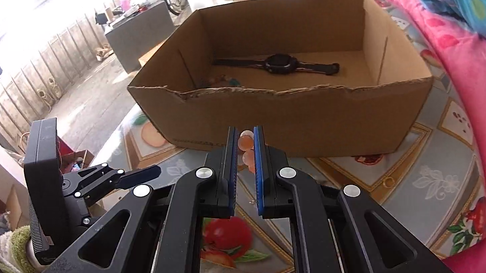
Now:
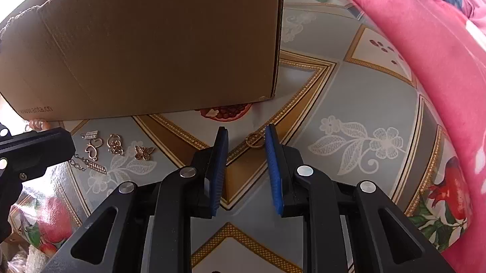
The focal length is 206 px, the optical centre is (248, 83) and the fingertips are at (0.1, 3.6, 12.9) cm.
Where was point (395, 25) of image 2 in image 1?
[470, 95]
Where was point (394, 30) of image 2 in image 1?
[469, 99]
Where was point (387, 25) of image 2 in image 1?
[465, 93]
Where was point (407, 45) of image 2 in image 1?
[475, 114]
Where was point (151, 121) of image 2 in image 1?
[321, 162]
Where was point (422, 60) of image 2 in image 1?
[482, 127]
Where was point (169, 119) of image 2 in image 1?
[335, 162]
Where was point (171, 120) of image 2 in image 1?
[336, 163]
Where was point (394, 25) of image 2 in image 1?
[470, 95]
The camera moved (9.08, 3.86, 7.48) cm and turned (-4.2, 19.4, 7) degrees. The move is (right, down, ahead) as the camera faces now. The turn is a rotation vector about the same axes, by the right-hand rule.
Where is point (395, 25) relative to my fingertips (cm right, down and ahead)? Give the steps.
In image 1: (470, 95)
Lens distortion: too large to triangulate
Depth ≈ 22.5 cm
Right of the camera ≈ 20.5 cm
Down from the camera ≈ -8.1 cm
From the fingertips = (right, down, depth) - fingertips = (20.5, -8.1, 22.5) - (0.1, 3.6, 12.9) = (20.4, -11.7, 9.6) cm
Between the fingers? no
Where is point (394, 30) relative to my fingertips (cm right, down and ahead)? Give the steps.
In image 1: (469, 99)
Lens distortion: too large to triangulate
Depth ≈ 22.2 cm
Right of the camera ≈ 20.0 cm
Down from the camera ≈ -7.3 cm
From the fingertips = (right, down, depth) - fingertips = (20.0, -7.3, 22.2) - (0.1, 3.6, 12.9) = (19.9, -10.9, 9.3) cm
Between the fingers? no
